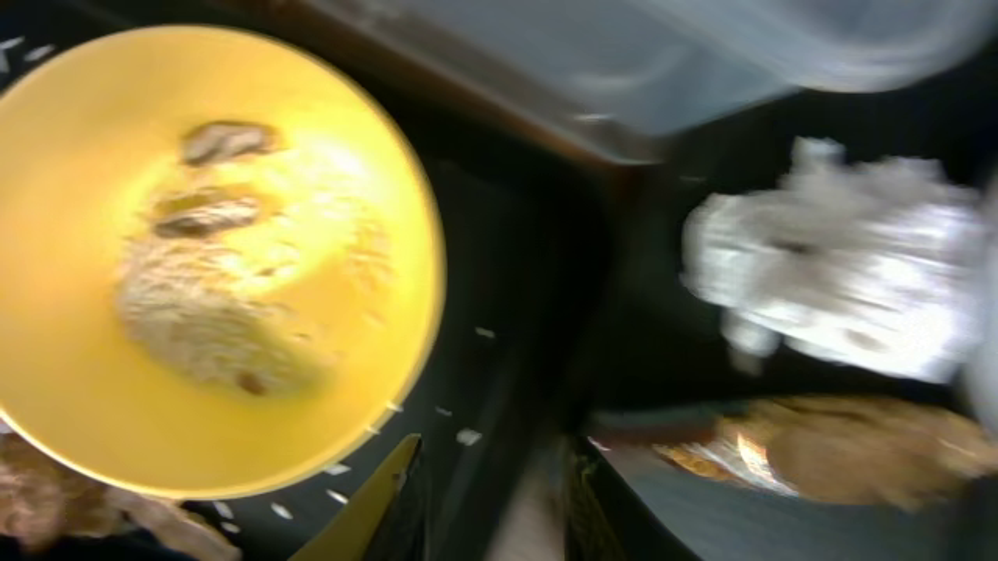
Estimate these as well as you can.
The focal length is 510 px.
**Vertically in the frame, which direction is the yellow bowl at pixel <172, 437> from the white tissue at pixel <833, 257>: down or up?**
Down.

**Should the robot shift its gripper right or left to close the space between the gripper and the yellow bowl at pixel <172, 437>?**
Left.

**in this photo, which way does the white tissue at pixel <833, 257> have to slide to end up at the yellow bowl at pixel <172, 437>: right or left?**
Left.

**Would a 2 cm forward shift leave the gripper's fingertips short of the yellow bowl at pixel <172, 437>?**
Yep.

